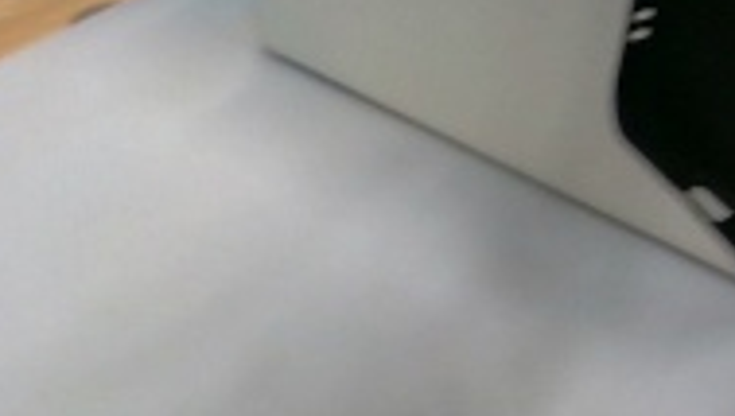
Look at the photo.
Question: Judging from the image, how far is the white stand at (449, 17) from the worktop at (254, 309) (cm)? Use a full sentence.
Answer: As the crow flies, the white stand at (449, 17) to the worktop at (254, 309) is 12.6 centimeters.

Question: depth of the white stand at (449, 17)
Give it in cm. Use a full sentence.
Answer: The range from the camera to the white stand at (449, 17) is 31.4 centimeters.

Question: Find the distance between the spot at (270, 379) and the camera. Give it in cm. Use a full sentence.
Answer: The distance from the camera to the spot at (270, 379) is 26.5 centimeters.

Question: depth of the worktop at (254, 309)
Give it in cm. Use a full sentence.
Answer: The worktop at (254, 309) is at a depth of 28.5 centimeters.

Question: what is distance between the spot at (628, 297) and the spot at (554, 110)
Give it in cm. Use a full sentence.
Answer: The real-world distance between the spot at (628, 297) and the spot at (554, 110) is approximately 7.0 centimeters.

